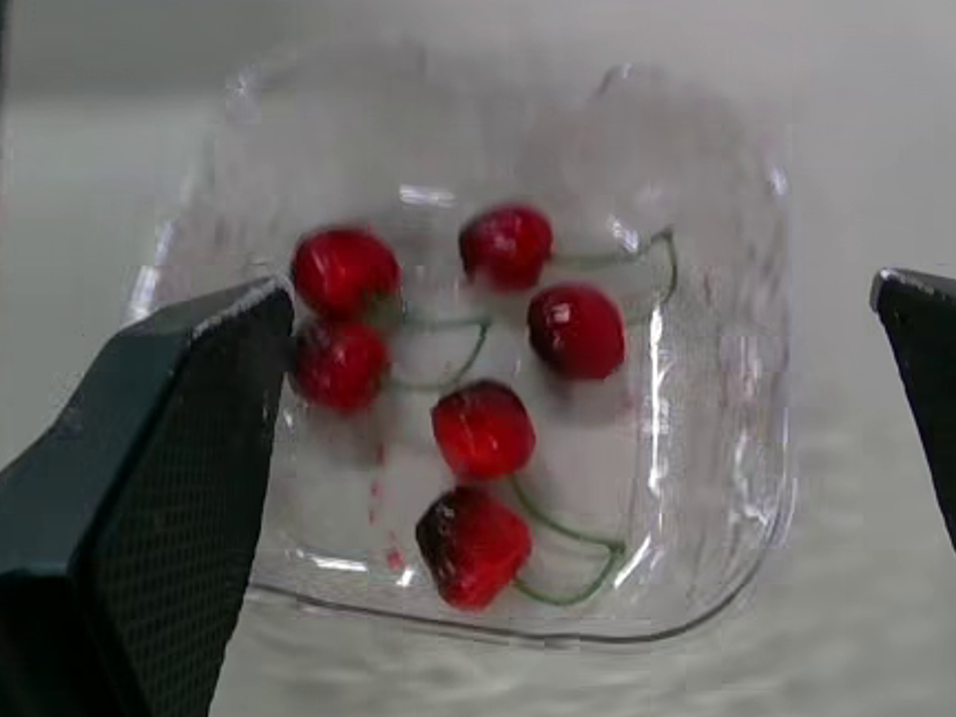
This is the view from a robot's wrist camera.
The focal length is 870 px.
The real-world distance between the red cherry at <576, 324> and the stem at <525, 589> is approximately 3.0 inches.
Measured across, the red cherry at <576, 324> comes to 1.1 inches.
